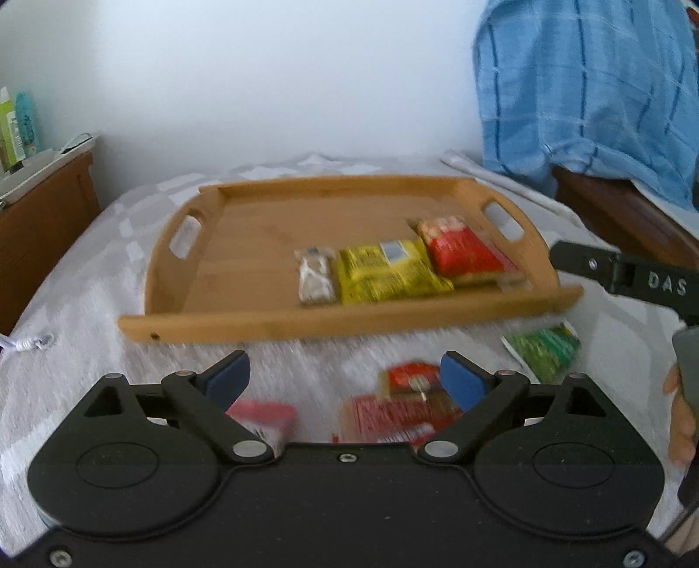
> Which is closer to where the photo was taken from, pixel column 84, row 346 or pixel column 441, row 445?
Pretty sure it's pixel column 441, row 445.
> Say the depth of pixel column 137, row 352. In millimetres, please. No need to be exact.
Looks like 210 millimeters.
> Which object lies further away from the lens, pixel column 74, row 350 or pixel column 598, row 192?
Pixel column 598, row 192 is the more distant one.
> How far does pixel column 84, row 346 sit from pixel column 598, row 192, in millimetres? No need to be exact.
Estimated: 765 millimeters.
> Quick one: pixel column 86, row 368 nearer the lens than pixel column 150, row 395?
No.
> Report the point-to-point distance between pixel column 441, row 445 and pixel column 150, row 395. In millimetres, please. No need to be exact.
Around 80 millimeters, point to point.
